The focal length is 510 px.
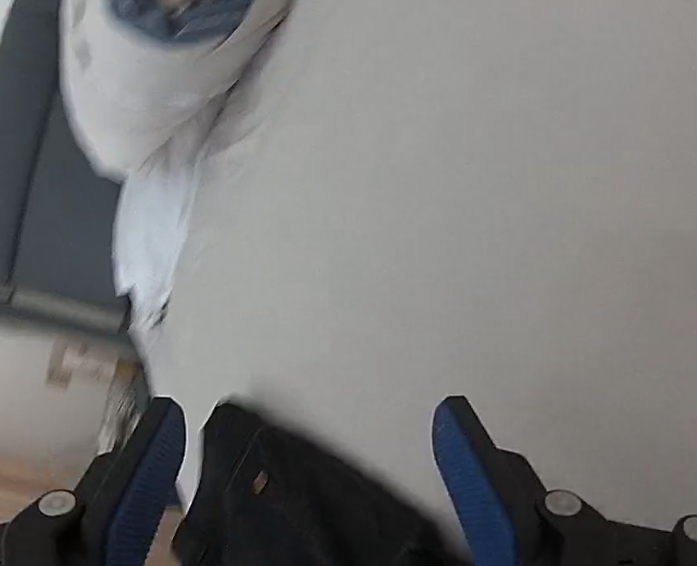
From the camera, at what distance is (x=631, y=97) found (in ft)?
0.456

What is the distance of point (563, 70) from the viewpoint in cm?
16.8

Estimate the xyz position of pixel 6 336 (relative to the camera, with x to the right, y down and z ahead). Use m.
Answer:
(-1.193, 0.195, 1.455)

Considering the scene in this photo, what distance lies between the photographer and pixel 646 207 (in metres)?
0.132

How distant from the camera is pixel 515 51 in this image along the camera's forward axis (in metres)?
0.194

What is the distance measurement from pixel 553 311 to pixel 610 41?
0.326 feet

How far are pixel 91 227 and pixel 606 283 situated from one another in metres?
1.468

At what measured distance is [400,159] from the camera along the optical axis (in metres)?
0.269

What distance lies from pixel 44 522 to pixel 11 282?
1596 mm

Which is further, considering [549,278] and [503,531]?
[549,278]

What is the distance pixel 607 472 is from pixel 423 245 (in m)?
0.139

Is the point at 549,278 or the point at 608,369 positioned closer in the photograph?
the point at 608,369

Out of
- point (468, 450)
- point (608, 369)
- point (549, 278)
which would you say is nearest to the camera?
point (468, 450)

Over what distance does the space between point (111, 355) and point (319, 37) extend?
1.352 metres

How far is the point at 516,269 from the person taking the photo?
0.180 metres

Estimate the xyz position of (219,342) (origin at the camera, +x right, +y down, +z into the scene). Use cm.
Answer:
(-14.4, 6.8, 54.7)

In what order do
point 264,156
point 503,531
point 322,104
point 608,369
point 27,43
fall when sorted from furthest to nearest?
point 27,43
point 264,156
point 322,104
point 608,369
point 503,531

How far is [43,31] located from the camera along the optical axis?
1182mm

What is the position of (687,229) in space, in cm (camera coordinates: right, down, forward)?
(9.7, -1.4, 11.8)

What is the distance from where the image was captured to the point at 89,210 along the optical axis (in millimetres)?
1323

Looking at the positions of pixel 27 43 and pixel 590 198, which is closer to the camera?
pixel 590 198

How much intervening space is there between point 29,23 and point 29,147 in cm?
41.0

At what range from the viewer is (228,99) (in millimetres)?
798
